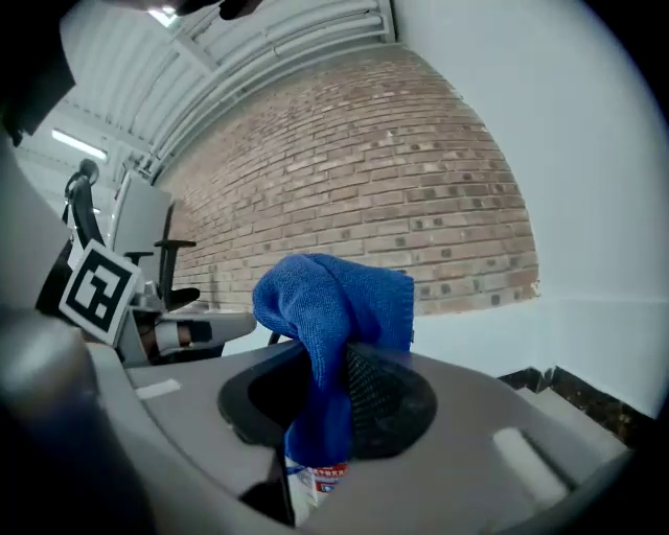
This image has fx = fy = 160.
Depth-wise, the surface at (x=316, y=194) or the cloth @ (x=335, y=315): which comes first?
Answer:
cloth @ (x=335, y=315)
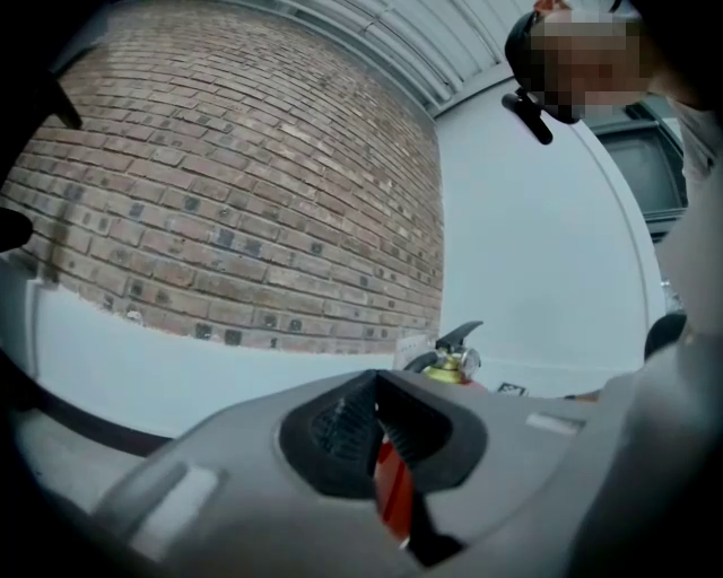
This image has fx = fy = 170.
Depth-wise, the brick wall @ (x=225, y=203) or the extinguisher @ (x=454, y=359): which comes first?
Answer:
extinguisher
